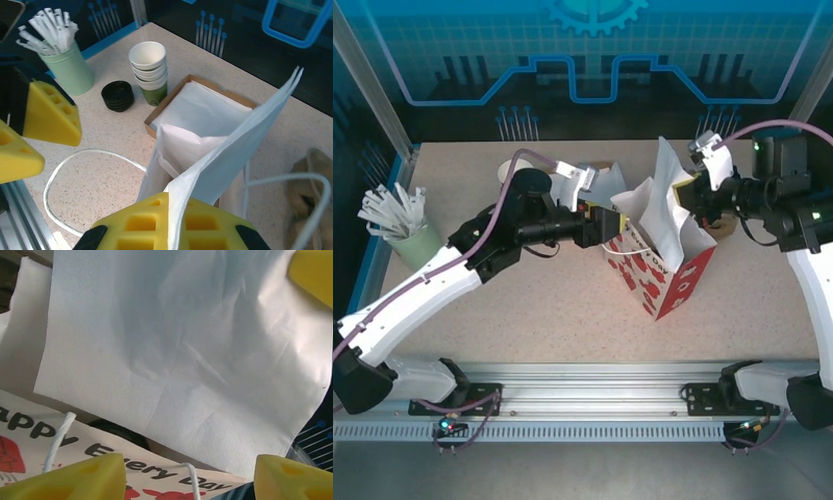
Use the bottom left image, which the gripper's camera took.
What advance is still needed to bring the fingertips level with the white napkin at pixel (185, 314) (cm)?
~10.3 cm

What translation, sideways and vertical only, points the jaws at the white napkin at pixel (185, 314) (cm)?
left 0.3 cm; up 1.6 cm

